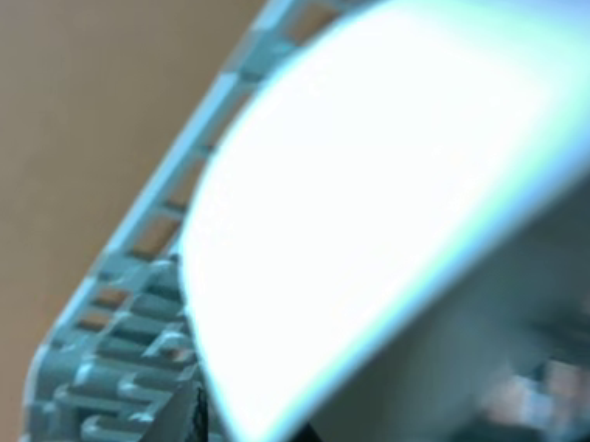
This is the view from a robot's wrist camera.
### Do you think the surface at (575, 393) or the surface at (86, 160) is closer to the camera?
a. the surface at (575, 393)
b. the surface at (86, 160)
a

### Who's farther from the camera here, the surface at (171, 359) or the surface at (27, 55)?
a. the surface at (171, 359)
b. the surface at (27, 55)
a

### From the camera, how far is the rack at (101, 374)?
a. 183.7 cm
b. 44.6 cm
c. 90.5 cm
b

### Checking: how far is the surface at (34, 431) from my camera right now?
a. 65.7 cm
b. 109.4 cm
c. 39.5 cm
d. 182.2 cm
c

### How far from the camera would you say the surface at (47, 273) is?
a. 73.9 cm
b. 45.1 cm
b

